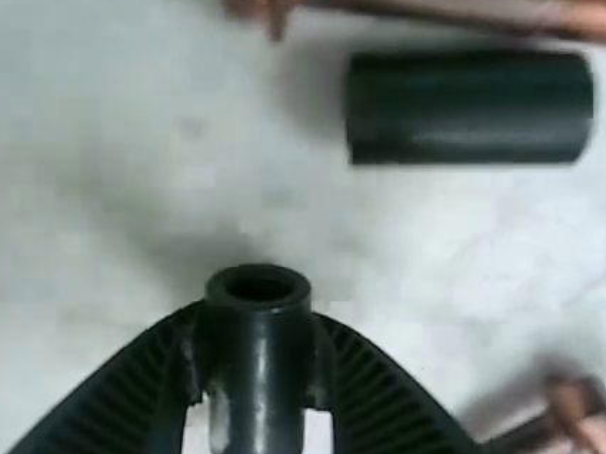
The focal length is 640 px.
Give me the longest visible dimension of the loose sleeve located at (469, 104). Use centimetres. 3.6 cm
How much jaw opening does the loose sleeve located at (469, 104) require, in centimetres? 1.7 cm
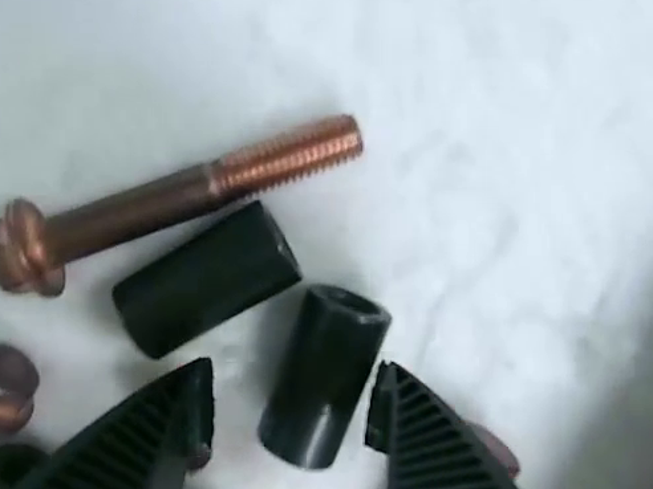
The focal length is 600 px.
Give me the longest visible dimension of the upright black sleeve. Use centimetres. 3.7 cm
How much jaw opening does the upright black sleeve require, in centimetres? 1.7 cm
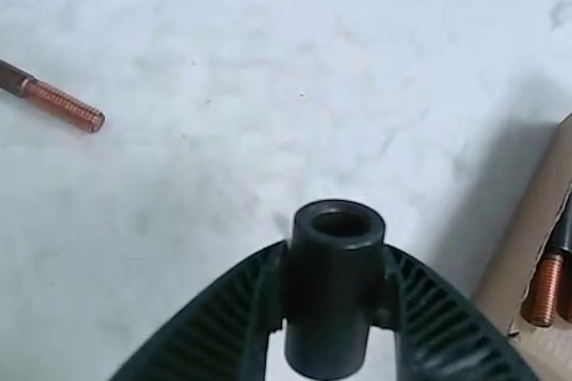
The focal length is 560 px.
Give me the longest visible dimension of the black sleeve. Use centimetres. 4.1 cm
How much jaw opening does the black sleeve require, in centimetres? 2.6 cm
